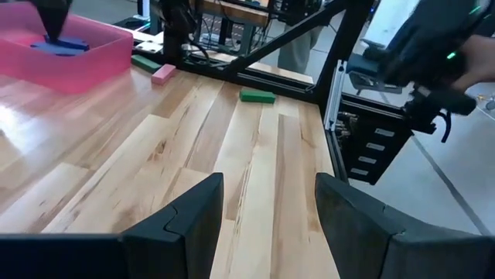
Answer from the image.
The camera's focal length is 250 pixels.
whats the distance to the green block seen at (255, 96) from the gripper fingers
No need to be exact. Around 435 mm, I'd say.
